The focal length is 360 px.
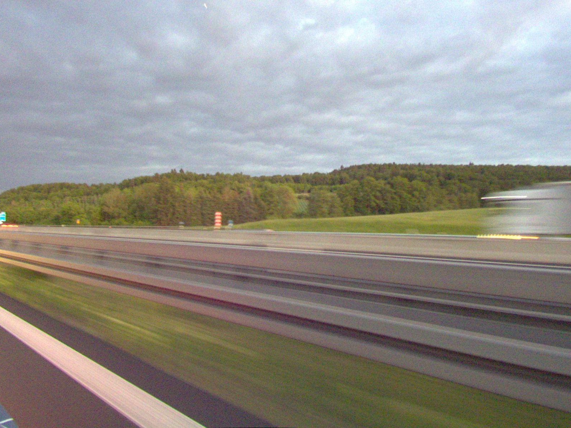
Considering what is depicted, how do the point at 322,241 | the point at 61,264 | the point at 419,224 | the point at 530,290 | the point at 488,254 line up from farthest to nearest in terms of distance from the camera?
1. the point at 419,224
2. the point at 322,241
3. the point at 488,254
4. the point at 61,264
5. the point at 530,290

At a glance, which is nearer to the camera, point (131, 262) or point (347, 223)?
point (131, 262)

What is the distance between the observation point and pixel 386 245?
1873cm

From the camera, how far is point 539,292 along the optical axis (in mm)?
2241

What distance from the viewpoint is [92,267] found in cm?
1330

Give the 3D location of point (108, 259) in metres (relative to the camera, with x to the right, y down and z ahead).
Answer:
(-5.53, 1.38, 10.77)

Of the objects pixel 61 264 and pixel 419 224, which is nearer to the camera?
pixel 61 264

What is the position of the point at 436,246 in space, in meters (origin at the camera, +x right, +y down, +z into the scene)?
(7.08, 1.48, 17.31)

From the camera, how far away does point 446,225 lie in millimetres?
59132

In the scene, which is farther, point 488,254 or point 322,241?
point 322,241

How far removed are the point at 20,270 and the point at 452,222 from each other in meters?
63.0

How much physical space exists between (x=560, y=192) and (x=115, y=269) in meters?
23.8

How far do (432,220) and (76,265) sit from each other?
65507 mm

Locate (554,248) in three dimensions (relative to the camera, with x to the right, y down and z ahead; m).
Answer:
(10.45, 1.30, 14.74)

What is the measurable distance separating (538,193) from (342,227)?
150 ft

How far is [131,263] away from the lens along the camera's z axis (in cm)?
993

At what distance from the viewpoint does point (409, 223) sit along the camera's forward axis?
6313 centimetres

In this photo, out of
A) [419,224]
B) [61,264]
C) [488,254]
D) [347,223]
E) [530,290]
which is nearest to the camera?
[530,290]

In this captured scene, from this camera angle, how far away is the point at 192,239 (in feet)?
93.0

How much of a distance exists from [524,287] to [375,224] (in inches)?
2564

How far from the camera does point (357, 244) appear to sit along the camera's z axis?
19704 millimetres

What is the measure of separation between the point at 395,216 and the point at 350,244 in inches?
2569

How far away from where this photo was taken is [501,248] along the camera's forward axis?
15.8 m
